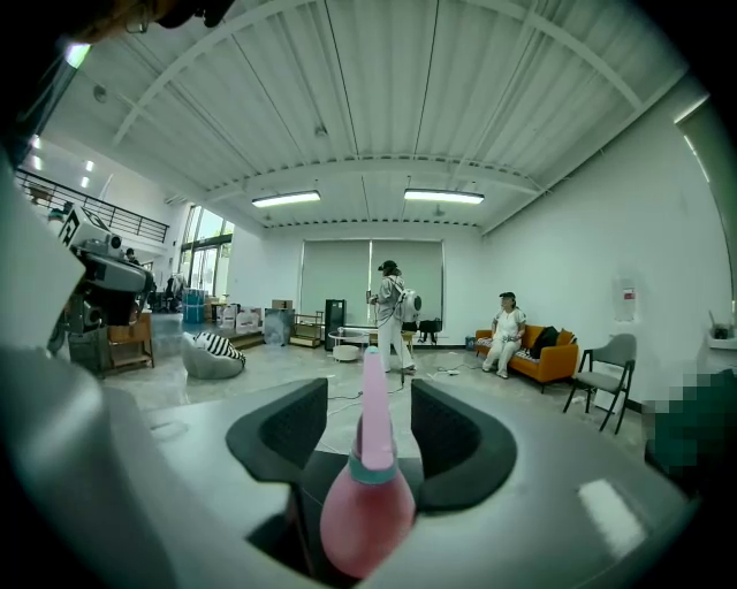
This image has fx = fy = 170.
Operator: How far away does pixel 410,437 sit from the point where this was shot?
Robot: The camera is 1128 mm from pixel 410,437.
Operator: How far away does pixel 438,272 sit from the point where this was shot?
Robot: The camera is 4250 mm from pixel 438,272.
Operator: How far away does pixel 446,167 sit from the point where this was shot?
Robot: The camera is 1996 mm from pixel 446,167.
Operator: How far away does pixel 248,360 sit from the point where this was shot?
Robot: The camera is 2562 mm from pixel 248,360.
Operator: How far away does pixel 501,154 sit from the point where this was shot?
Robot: The camera is 1610 mm from pixel 501,154.
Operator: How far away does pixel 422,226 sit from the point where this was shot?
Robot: The camera is 4172 mm from pixel 422,226.
